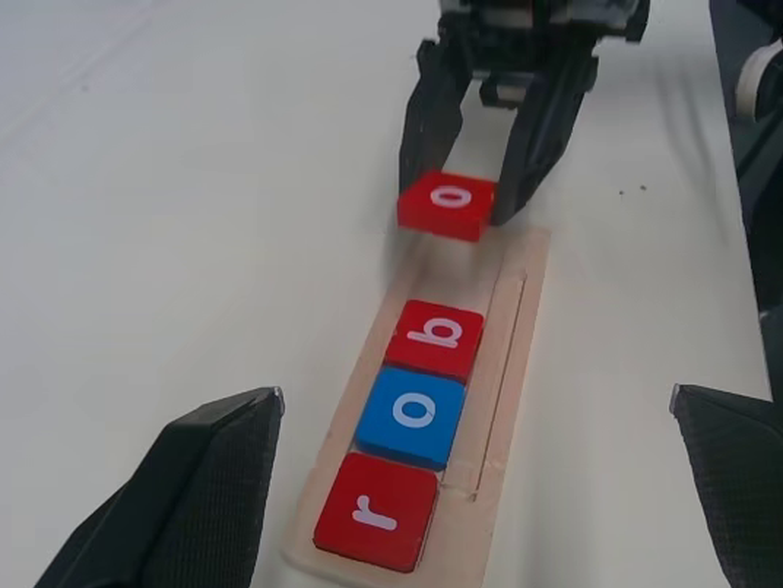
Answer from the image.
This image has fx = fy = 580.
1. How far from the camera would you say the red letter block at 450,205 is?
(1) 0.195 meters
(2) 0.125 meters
1
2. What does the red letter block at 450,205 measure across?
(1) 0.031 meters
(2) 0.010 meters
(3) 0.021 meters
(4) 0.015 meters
1
